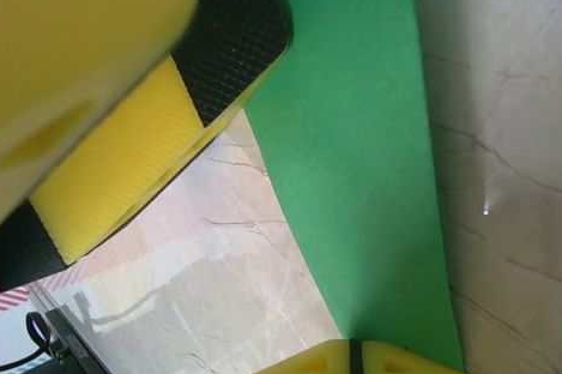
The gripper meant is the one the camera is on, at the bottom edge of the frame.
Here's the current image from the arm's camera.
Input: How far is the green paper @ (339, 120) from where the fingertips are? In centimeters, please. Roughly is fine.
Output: 5
